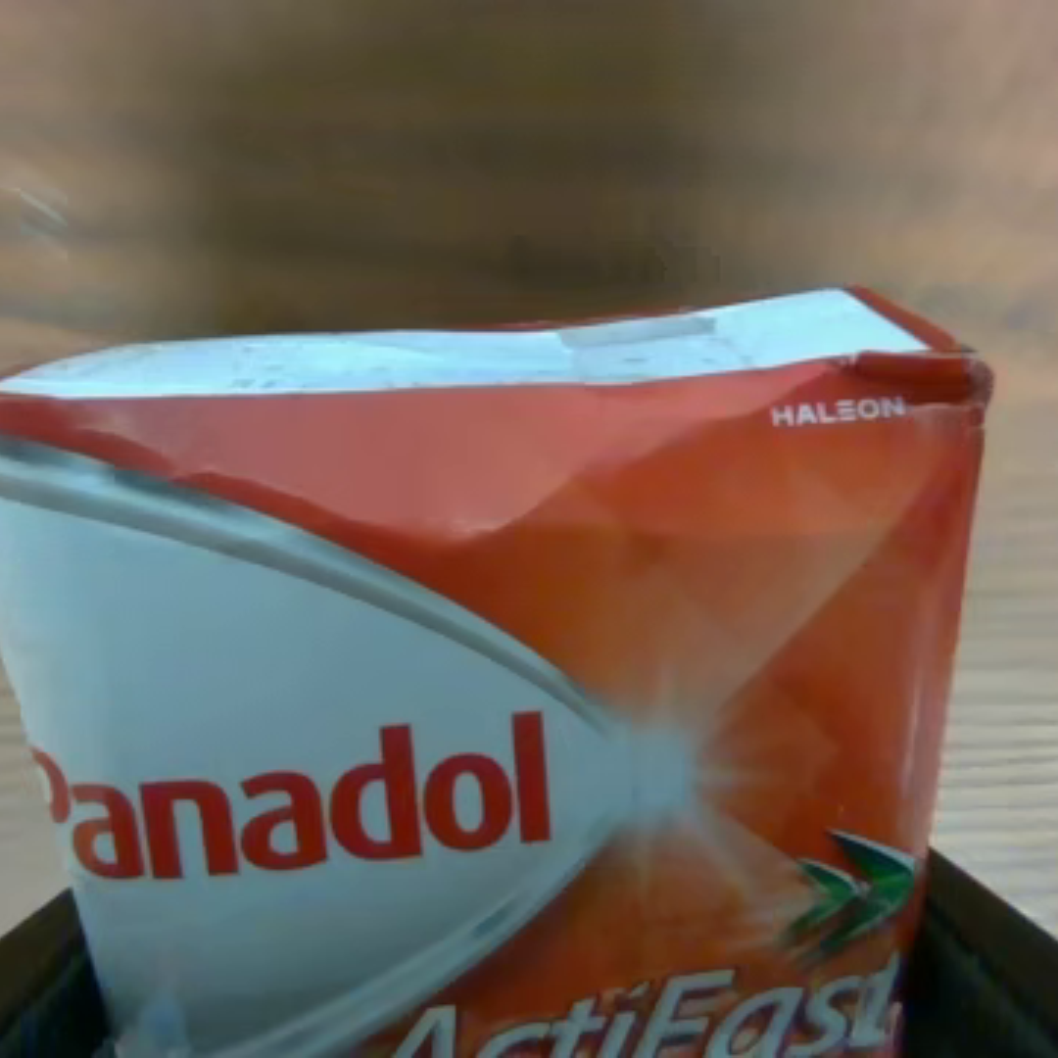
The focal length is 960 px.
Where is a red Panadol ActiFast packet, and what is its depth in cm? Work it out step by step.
Pixel: (474, 603)
Edges: (22, 701), (948, 669)
Size in pixels = √((948 − 22)² + (701 − 669)²) = 927 px
True size ≈ 6.2 cm
Depth = focal length × true size / size in pixels = 960 × 6.2 / 927 = 6.4 cm
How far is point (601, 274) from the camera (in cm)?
13.6
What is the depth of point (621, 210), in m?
0.13
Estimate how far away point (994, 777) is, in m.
0.15
